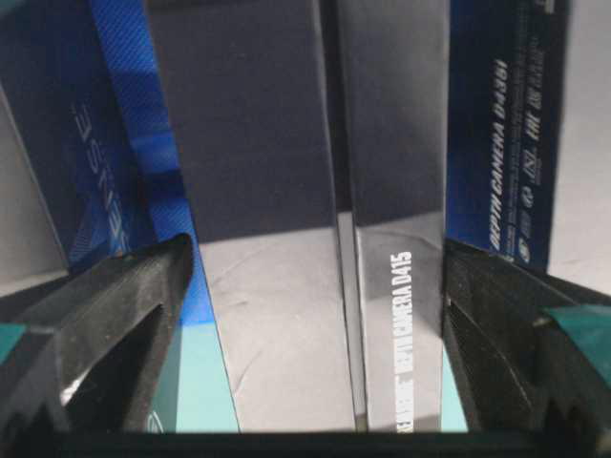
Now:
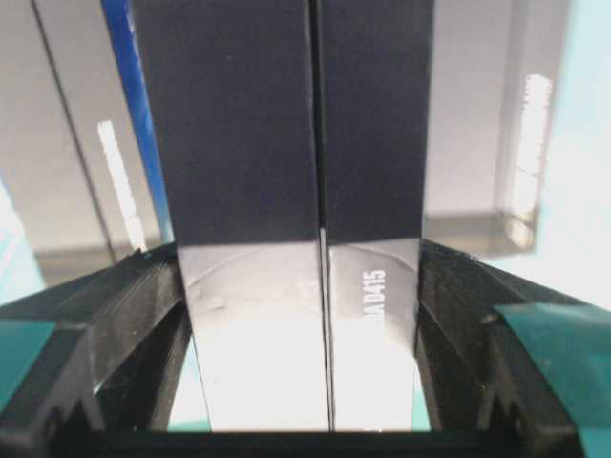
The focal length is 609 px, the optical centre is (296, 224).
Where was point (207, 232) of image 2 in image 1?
moved
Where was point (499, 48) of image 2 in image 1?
out of view
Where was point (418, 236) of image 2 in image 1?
moved
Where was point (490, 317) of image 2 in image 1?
on the gripper
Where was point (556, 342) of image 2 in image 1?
on the gripper
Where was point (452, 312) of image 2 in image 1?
on the gripper
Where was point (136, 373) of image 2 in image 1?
on the gripper
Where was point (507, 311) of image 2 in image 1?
on the gripper
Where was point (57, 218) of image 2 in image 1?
out of view
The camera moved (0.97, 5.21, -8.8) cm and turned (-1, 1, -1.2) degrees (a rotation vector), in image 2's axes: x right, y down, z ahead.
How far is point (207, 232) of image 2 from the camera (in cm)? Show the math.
Same point in image 1: it moved, so can't triangulate
Depth by eye ~ 11.7 cm
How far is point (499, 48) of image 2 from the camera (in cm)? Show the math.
Same point in image 1: out of view, so can't triangulate
Depth by eye ~ 22.0 cm
